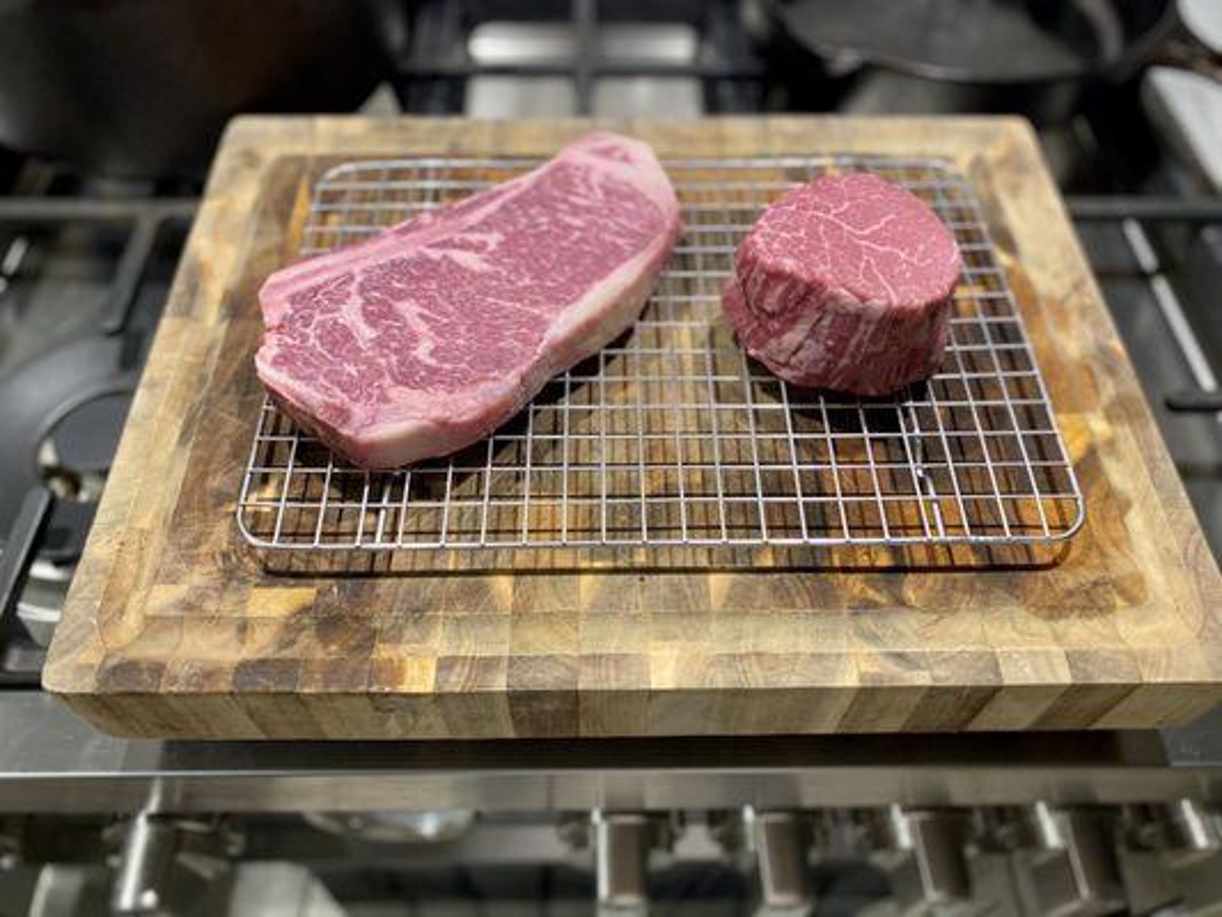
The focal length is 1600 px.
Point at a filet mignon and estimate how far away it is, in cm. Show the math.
Location: (847, 287)
Endpoints: (723, 296), (957, 278)
Apparent size = √((957 − 723)² + (296 − 278)²) = 235 px
Physical size ≈ 9.0 cm
Depth = focal length × physical size ÷ apparent size = 1600 × 9.0 ÷ 235 = 61.3 cm
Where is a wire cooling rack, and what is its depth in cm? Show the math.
Location: (693, 413)
Endpoints: (260, 420), (1044, 400)
Apparent size = √((1044 − 260)² + (420 − 400)²) = 784 px
Physical size ≈ 29.7 cm
Depth = focal length × physical size ÷ apparent size = 1600 × 29.7 ÷ 784 = 60.6 cm
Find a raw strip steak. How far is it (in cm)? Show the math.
Location: (466, 303)
Endpoints: (283, 404), (672, 193)
Apparent size = √((672 − 283)² + (404 − 193)²) = 443 px
Physical size ≈ 17.3 cm
Depth = focal length × physical size ÷ apparent size = 1600 × 17.3 ÷ 443 = 62.5 cm
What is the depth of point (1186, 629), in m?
0.56
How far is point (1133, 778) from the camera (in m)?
0.58
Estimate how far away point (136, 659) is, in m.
0.54
